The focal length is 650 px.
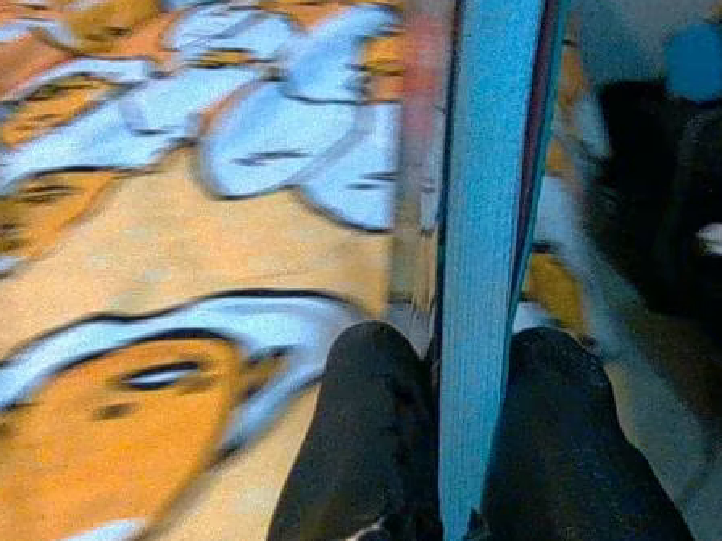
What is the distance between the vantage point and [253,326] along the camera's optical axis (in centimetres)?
30.2

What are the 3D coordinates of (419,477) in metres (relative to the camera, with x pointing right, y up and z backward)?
(0.006, -0.020, -0.064)

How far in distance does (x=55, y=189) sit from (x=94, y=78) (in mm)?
234

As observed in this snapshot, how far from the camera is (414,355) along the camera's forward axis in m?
0.081

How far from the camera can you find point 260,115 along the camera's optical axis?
18.78 inches

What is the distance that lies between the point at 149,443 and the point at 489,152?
0.781 feet

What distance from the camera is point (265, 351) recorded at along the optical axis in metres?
0.288

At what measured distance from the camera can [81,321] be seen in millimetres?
337

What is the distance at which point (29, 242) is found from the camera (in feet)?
1.363

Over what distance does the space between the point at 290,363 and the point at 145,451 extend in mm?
67

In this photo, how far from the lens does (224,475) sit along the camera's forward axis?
247 mm

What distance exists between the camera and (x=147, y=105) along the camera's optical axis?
0.545 meters

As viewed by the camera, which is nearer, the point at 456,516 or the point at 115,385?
the point at 456,516

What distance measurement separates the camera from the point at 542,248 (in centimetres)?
36.6

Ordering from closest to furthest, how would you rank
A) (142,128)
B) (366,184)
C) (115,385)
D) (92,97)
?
(115,385) < (366,184) < (142,128) < (92,97)

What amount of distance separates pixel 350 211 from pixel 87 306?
144 millimetres

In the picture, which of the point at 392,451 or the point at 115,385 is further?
the point at 115,385

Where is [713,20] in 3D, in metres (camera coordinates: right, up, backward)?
(0.556, 0.395, -1.021)

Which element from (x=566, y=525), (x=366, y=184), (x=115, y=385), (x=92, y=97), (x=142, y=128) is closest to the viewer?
(x=566, y=525)

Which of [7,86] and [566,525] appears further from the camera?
[7,86]

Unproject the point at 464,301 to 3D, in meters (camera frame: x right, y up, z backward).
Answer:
(0.011, -0.003, -0.069)

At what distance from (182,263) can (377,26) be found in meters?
0.315
